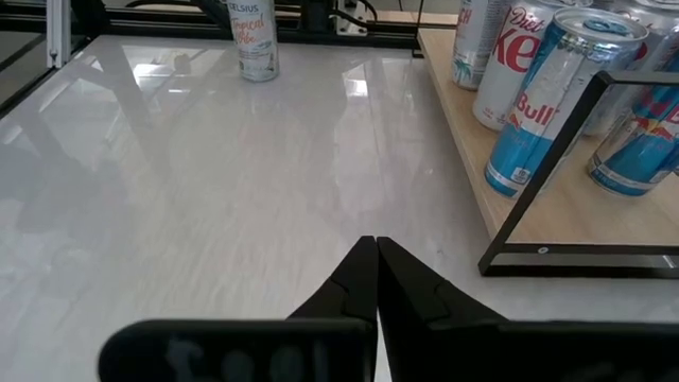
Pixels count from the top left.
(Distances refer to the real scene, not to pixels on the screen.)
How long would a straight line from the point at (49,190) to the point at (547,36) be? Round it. 44 cm
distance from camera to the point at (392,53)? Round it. 57 cm
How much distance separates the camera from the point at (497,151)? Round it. 28 cm
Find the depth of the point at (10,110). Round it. 41 cm
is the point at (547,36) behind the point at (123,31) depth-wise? nope
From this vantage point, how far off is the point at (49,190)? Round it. 33 cm
